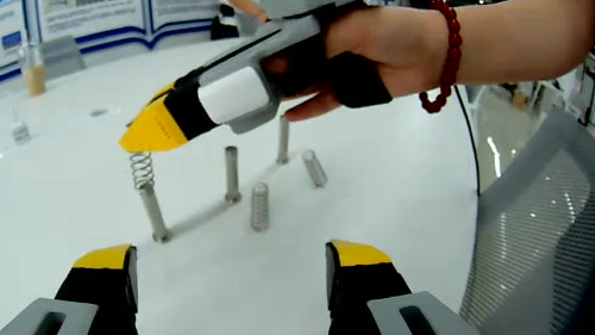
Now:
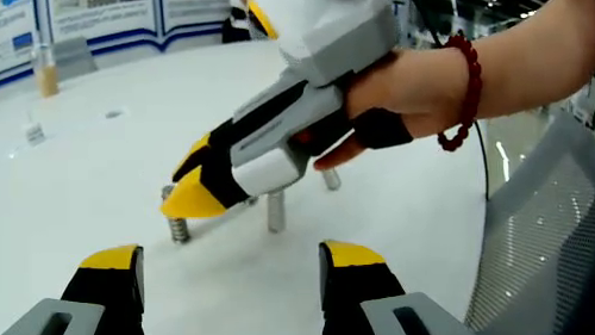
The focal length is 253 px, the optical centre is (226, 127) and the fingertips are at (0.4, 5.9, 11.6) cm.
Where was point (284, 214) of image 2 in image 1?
[269, 210]
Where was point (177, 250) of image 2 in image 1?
[162, 248]
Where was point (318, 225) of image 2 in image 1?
[305, 221]
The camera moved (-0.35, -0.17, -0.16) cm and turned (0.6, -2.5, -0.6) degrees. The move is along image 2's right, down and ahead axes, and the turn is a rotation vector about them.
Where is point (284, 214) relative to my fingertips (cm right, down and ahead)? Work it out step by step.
Match in image 1: (269, 210)
Lens distortion: small
Without the rotation = (269, 210) rotated by (-0.6, 2.5, 0.6) degrees = (280, 214)
Disparity in x = 280 - 284 = -4 px, too small to triangulate
Estimated depth ≈ 22.5 cm
Right of the camera ≈ 5.5 cm
Down from the camera ≈ 8.1 cm
Offset = (right, down, depth) - fingertips = (5.5, 8.1, 22.5) - (0.4, 5.9, 11.6) = (5.1, 2.2, 10.9) cm
Between the fingers? no
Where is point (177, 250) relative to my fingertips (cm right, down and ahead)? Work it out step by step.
Match in image 1: (162, 248)
Lens distortion: too large to triangulate
Estimated depth ≈ 19.5 cm
Right of the camera ≈ -4.1 cm
Down from the camera ≈ 10.5 cm
Offset = (right, down, depth) - fingertips = (-4.1, 10.5, 19.5) - (0.4, 5.9, 11.6) = (-4.5, 4.6, 7.9) cm
Between the fingers? no
